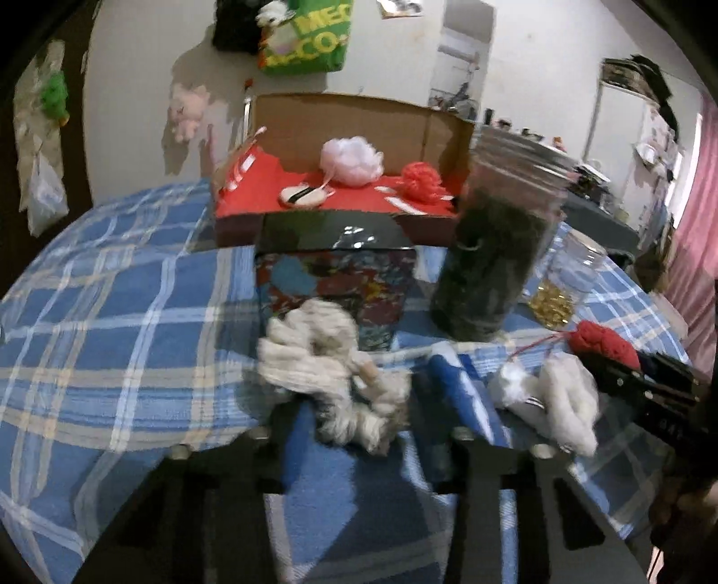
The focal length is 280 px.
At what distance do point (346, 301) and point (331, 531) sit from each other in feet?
0.317

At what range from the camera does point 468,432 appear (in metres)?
0.080

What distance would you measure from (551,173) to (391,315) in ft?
0.353

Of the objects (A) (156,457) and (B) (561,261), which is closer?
(A) (156,457)

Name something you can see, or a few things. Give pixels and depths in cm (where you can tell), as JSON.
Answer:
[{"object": "tall dark jar", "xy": [498, 252], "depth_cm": 12.9}, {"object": "printed tin", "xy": [334, 287], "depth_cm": 11.4}, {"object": "cream knitted scrunchie", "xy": [333, 378], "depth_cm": 10.1}, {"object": "blue roll", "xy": [453, 387], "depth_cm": 12.4}, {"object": "plaid-covered counter", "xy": [112, 341]}]

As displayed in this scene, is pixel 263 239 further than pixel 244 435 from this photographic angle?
Yes

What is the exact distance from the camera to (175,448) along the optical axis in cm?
6.4

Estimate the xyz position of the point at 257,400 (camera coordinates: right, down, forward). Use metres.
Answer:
(-0.048, 0.042, 0.118)

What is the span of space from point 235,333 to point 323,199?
199mm

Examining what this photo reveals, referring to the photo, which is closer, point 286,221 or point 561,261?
point 286,221

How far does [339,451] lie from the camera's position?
0.106 meters

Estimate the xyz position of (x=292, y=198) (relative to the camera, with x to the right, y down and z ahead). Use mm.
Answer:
(-73, -122, 274)

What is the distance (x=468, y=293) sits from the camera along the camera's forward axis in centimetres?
15.0

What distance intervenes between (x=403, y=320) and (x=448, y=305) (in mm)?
30

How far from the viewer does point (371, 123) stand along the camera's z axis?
364mm

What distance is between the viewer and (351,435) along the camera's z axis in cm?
10.7

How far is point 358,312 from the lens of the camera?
0.415ft

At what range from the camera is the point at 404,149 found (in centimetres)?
40.4
